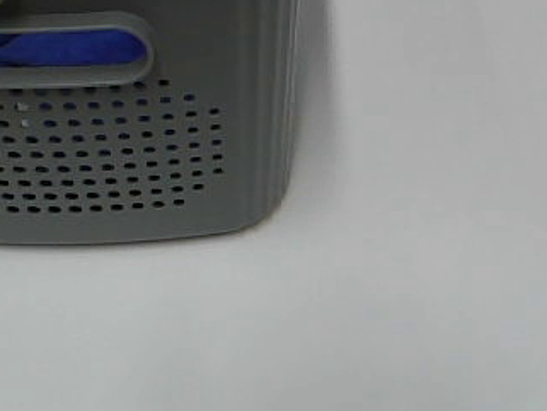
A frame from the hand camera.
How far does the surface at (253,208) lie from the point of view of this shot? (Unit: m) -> around 0.434 m
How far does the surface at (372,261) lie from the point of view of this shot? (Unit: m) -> around 0.437 m
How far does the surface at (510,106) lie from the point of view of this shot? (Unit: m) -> around 0.512 m
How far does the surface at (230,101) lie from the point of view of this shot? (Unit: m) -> around 0.368 m
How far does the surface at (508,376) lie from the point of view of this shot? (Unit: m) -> around 0.394 m
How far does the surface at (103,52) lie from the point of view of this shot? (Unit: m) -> around 0.354 m
